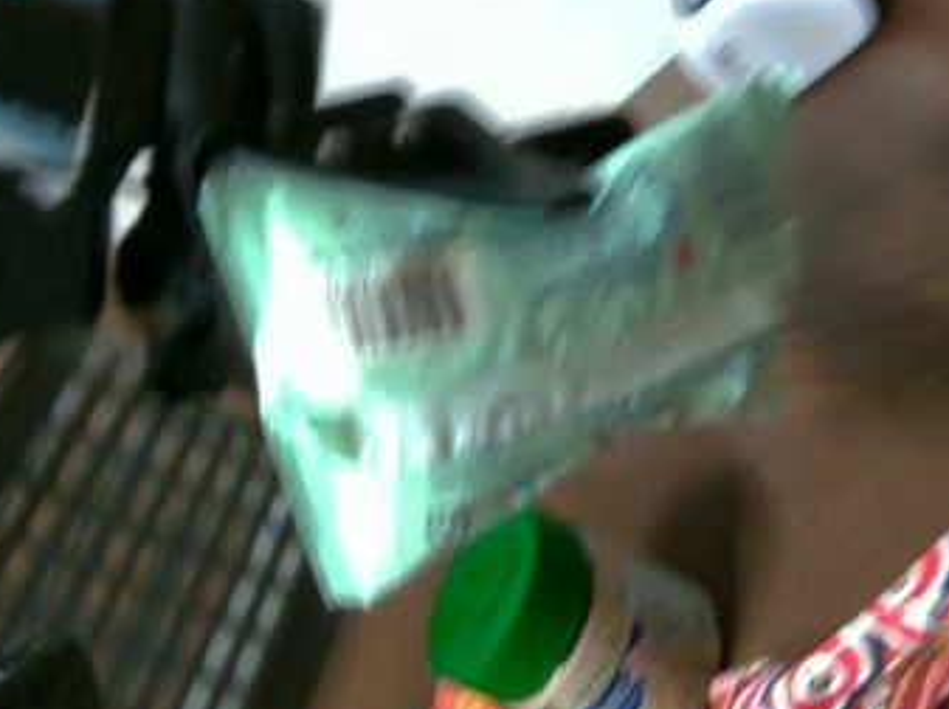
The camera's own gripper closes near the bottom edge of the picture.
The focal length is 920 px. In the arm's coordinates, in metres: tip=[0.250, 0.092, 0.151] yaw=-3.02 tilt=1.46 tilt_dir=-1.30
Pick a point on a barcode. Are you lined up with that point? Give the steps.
Barcode: at (395, 296)
Where the gripper would land if lowered straight down: below the picture
Error right in the picture ≈ -0.012 m
Error up in the picture ≈ 0.073 m
Picture right, in the arm's axes = (cos(yaw), sin(yaw)) = (cos(-3.02), sin(-3.02)) = (-0.993, -0.121)
Picture up, in the arm's axes = (-sin(yaw), cos(yaw)) = (0.121, -0.993)
Move = error right × picture right + error up × picture up = -0.012 × (-0.993, -0.121) + 0.073 × (0.121, -0.993) = (0.021, -0.071) m
Target = tip + move = (0.250, 0.092) + (0.021, -0.071) = (0.271, 0.021) m
Distance to move = √(0.021² + (-0.071)²) = 0.074 m
Lined up (within 0.02 m)? 0.074 ≥ 0.02, so no
